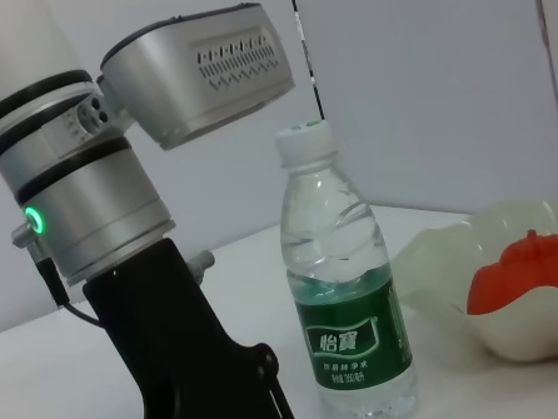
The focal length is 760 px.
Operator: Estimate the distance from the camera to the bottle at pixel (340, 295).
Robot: 16 in
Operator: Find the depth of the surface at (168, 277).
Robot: 13 in
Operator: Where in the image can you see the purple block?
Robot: This image doesn't seem to have a purple block in it.
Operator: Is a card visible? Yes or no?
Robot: no
